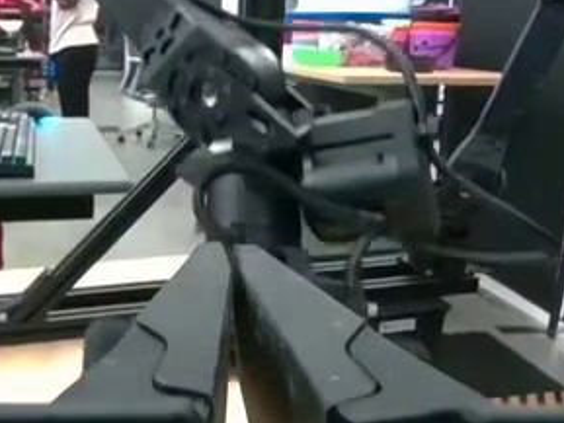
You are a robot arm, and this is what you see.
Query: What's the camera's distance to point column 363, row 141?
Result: Estimated at 14.0 inches.
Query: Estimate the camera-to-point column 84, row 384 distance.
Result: 2.4 inches, roughly.
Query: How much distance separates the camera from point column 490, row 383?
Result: Somewhere near 87.3 inches.
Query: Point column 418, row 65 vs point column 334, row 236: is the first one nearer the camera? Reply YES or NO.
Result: NO
